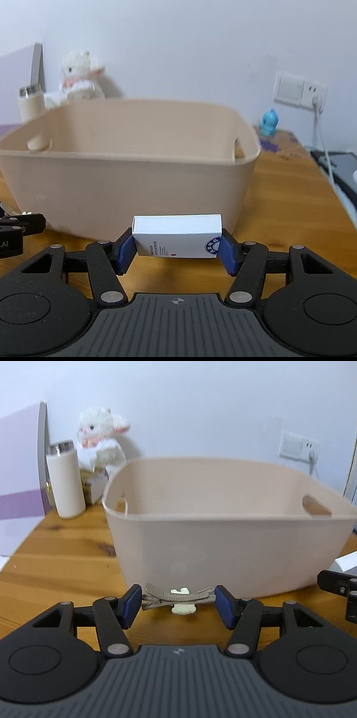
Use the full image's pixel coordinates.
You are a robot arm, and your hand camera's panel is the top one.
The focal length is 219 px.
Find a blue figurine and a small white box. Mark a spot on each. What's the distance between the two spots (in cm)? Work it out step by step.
Blue figurine: pixel (268, 123), depth: about 53.0 cm
Small white box: pixel (177, 235), depth: about 12.1 cm
Difference in the image plane: about 30.4 cm
Depth difference = 53.0 - 12.1 = 40.9 cm
Straight-line distance = sqrt(difference in the image plane^2 + depth difference^2) = sqrt(30.4^2 + 40.9^2) = 51.0 cm
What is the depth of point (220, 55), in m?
0.523
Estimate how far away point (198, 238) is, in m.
0.122
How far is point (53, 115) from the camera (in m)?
0.301
